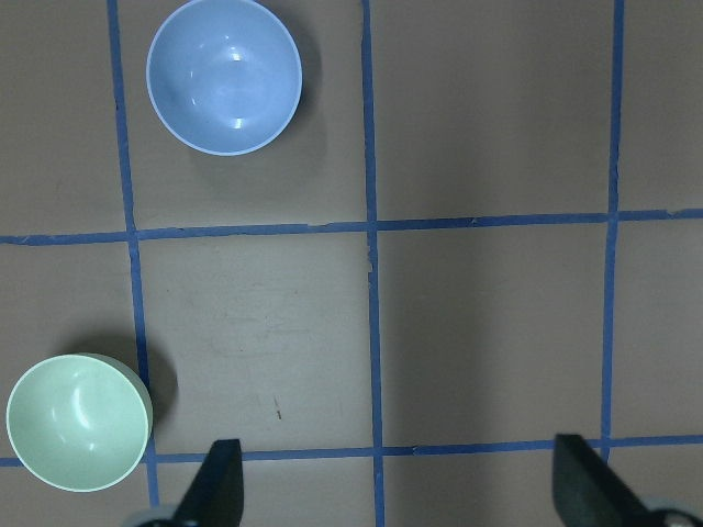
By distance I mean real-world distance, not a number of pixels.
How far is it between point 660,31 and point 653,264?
226mm

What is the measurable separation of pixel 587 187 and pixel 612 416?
0.797 feet

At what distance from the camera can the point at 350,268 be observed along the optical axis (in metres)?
0.517

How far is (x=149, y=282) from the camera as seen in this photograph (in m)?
0.520

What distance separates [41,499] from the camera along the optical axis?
551mm

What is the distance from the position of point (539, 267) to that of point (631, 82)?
19.8cm

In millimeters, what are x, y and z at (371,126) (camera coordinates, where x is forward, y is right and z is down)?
(500, 17, -136)

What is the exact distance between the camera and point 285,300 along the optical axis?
0.522 metres

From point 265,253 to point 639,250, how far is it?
14.90 inches

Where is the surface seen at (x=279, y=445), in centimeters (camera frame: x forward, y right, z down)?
(54.1, -8.0, 19.1)

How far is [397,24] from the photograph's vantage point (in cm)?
48.8

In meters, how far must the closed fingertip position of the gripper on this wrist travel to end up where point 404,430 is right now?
0.398

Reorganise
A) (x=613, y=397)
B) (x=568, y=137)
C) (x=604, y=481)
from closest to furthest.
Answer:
(x=604, y=481) < (x=568, y=137) < (x=613, y=397)

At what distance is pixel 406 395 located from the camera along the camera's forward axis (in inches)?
21.02

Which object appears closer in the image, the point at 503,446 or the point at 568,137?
the point at 568,137

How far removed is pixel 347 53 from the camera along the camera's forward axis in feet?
1.611

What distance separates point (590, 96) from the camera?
1.624ft

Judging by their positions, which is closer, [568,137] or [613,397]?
[568,137]

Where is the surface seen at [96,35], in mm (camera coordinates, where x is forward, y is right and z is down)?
(490, -249, -222)

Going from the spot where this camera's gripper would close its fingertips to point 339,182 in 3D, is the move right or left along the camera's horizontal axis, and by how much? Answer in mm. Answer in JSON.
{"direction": "left", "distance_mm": 27}

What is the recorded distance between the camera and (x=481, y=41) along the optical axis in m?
0.489

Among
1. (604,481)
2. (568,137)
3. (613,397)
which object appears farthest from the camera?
(613,397)

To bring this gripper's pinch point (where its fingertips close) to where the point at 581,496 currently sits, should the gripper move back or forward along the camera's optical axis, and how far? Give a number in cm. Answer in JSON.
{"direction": "back", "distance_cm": 3.3}

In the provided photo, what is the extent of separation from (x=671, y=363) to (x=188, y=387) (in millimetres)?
505

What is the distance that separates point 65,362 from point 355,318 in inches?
11.32

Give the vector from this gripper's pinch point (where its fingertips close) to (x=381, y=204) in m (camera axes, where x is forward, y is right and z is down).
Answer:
(0.349, 0.015, -0.118)
